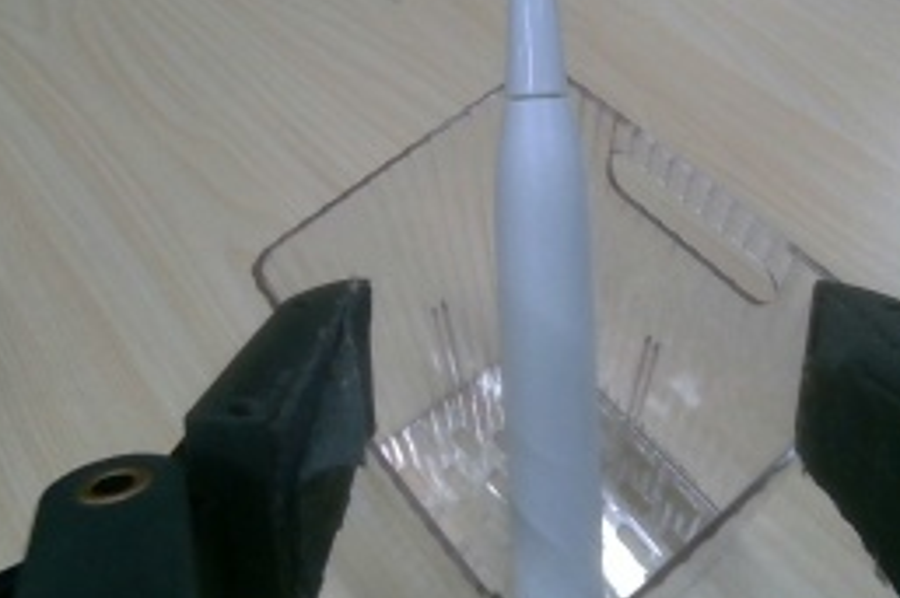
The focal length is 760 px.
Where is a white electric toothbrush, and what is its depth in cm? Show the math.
Location: (548, 368)
Opposite edges: (500, 253), (591, 249)
Apparent size = sqrt((591 - 500)^2 + (253 - 249)^2) = 91 px
Actual size: about 2.3 cm
Distance from the camera = focal length * actual size / apparent size = 760 * 2.3 / 91 = 19.2 cm
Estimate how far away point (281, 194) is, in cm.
32.7
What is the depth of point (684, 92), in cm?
35.9
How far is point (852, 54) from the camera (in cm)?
37.1
